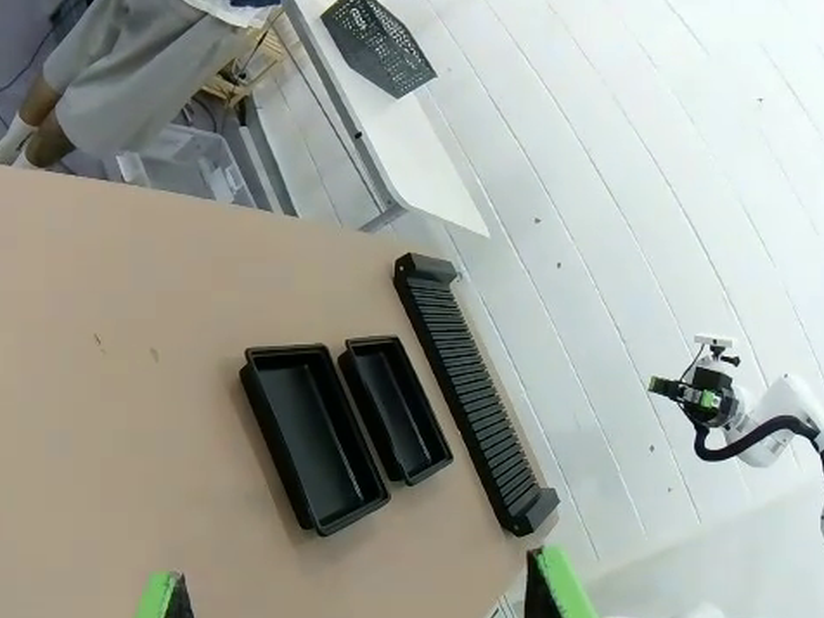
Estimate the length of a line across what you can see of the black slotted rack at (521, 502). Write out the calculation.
Real span ≈ 46.4 cm
Edge pixels: (413, 255), (536, 526)
Span in the image = √((536 - 413)² + (526 - 255)²) = 298 px
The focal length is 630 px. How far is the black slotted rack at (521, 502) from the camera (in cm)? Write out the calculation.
Depth = focal length × real span / span in the image = 630 × 46.4 / 298 = 98.1 cm
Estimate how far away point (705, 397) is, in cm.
88.4
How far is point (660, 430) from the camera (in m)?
1.864
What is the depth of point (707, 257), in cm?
173.4
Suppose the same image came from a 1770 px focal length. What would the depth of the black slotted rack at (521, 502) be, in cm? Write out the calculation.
Depth = focal length × real span / span in the image = 1770 × 46.4 / 298 = 275.6 cm
